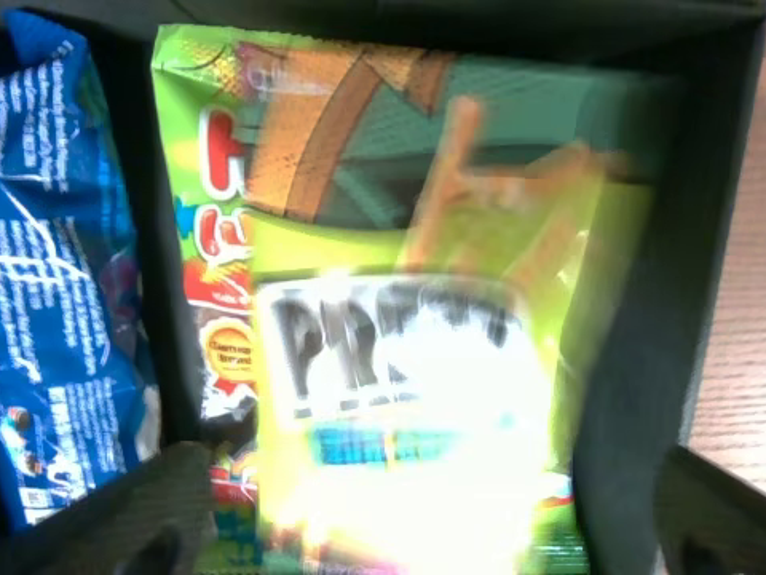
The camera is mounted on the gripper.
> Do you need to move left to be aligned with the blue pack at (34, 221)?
yes
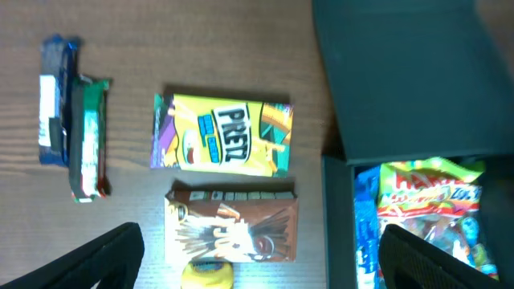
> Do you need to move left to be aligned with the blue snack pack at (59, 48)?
yes
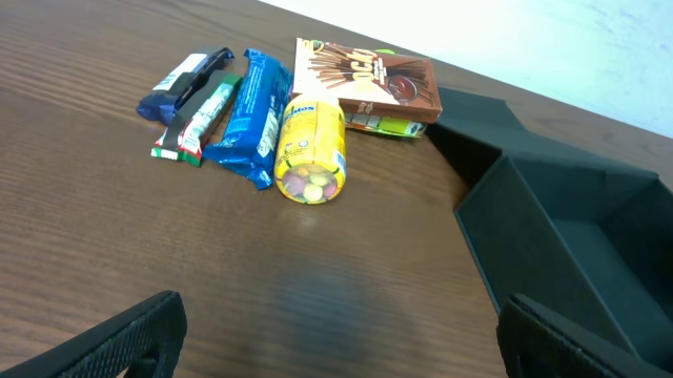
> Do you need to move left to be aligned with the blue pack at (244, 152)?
yes
